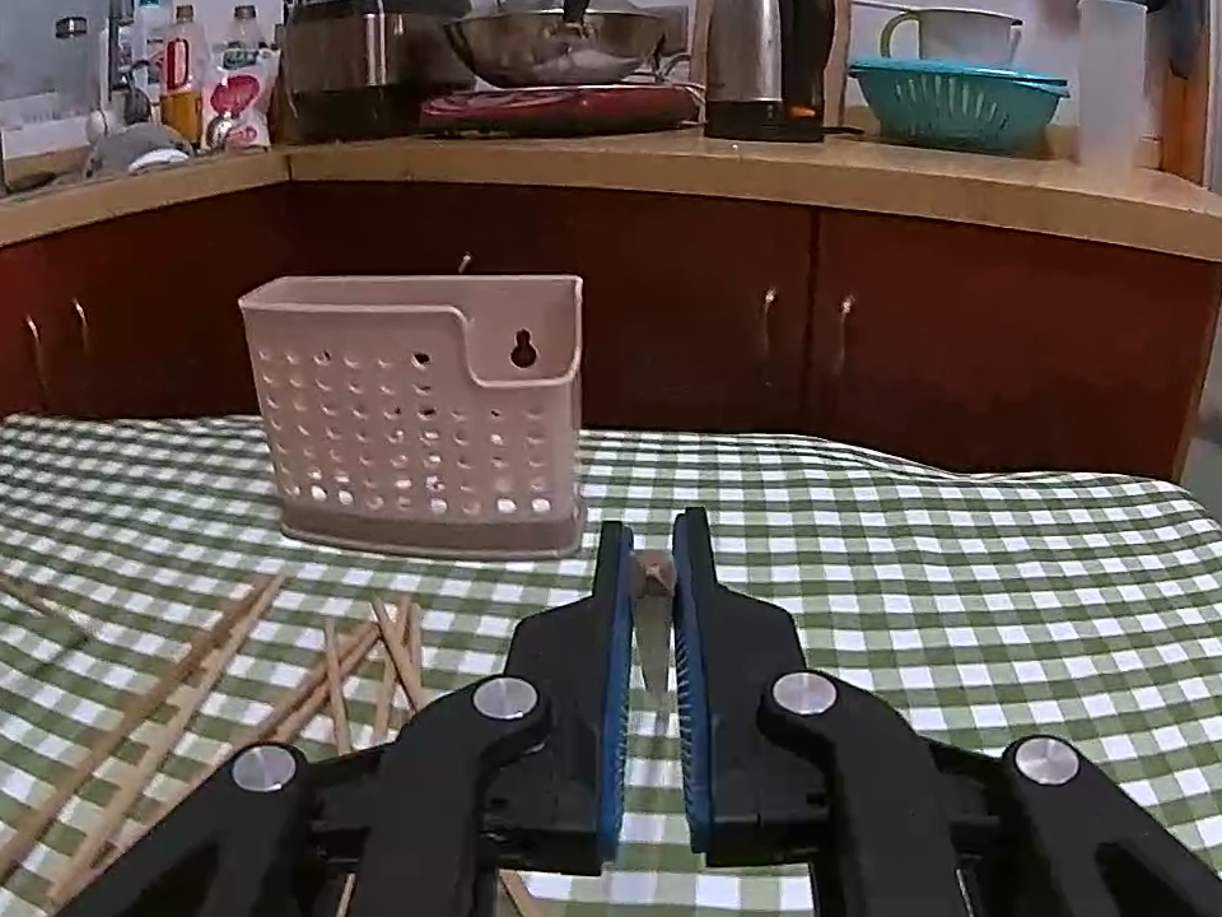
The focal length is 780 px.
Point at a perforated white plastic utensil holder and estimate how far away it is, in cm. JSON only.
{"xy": [421, 406], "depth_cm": 39.6}
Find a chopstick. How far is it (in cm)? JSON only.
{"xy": [24, 591], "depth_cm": 34.1}
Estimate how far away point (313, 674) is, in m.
0.315
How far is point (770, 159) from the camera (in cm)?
68.9
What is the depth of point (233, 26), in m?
1.200
